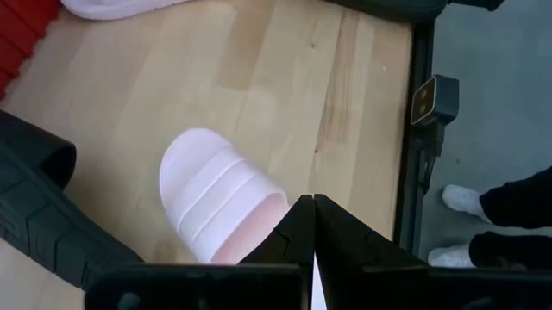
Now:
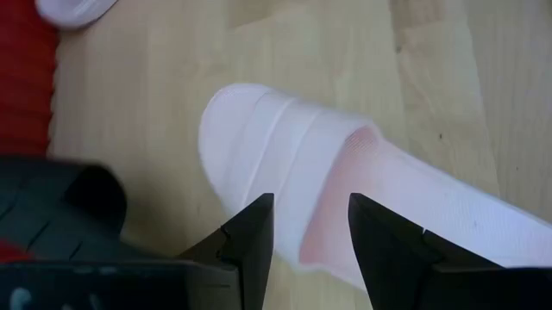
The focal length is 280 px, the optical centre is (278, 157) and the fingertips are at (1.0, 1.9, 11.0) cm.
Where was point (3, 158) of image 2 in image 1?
out of view
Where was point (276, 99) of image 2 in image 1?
[232, 154]
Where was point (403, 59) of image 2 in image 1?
[316, 158]
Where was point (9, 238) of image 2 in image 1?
out of view
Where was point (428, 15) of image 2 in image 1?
[339, 137]
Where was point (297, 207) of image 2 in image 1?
[222, 227]
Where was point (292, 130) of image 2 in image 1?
[236, 179]
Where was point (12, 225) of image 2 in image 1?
out of view
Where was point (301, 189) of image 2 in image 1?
[228, 218]
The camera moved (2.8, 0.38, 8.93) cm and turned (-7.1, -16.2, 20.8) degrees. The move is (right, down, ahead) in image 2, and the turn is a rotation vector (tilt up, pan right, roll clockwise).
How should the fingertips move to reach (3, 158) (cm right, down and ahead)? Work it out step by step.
Same point in image 1: out of view, so can't triangulate
Depth ≈ 20.1 cm
Right of the camera ≈ -20.0 cm
Down from the camera ≈ 0.1 cm
From the fingertips = (right, down, depth) - fingertips = (-20.0, 0.1, 20.1) - (1.0, 1.9, 11.0) = (-21.0, -1.8, 9.1) cm
If I closed now, would that point be between the fingertips? no
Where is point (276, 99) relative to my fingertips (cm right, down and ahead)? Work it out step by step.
Same point in image 1: (232, 154)
Lens distortion: small
Without the rotation = (232, 154) rotated by (7.1, 16.2, -20.8) degrees = (306, 122)
Disparity in x = 306 - 276 = 30 px
Pixels from centre = 306 - 278 = 28 px
Depth = (focal length · move right - pixels from centre · move ahead) / disparity = (280 · 2.8 - 28 · 8.93) / 30 = (784 - 250.04) / 30 = 533.96 / 30 = 17.8 cm
Right of the camera = (x - centre x) · depth / focal length = (276 - 278) · 17.8 / 280 = -0.1 cm
Down from the camera = (y - centre y) · depth / focal length = (99 - 157) · 17.8 / 280 = -3.7 cm
From the fingertips = (right, down, depth) - fingertips = (-0.1, -3.7, 17.8) - (1.0, 1.9, 11.0) = (-1.1, -5.6, 6.8) cm
If I closed now, would that point be between the fingertips? no
